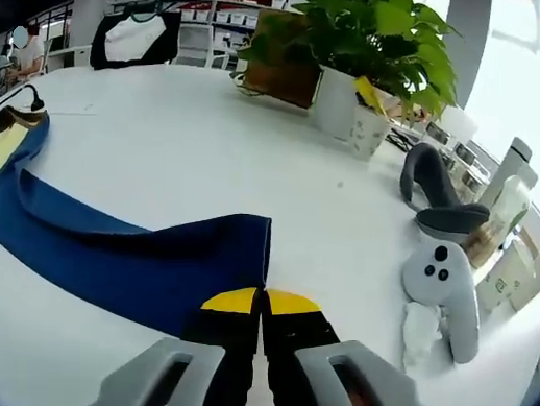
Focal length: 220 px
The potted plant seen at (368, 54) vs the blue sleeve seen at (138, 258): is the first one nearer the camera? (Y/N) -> N.
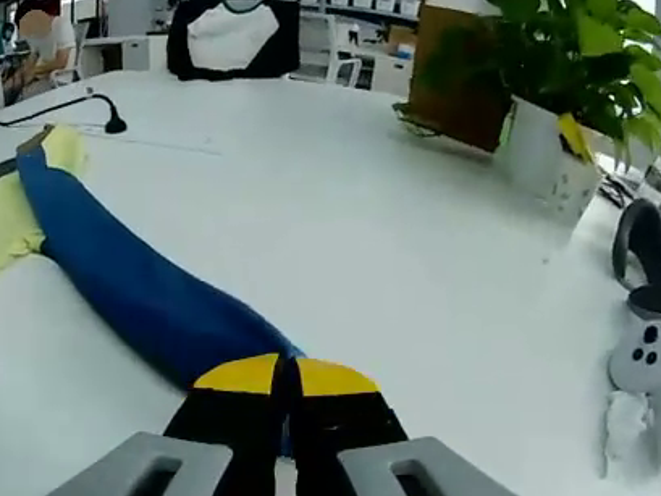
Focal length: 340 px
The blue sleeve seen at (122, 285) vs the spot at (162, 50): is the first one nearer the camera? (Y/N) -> Y.
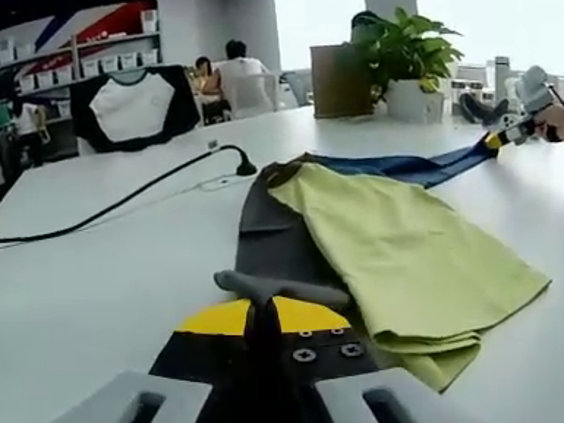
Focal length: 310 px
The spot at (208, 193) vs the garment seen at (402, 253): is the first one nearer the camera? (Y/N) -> N.
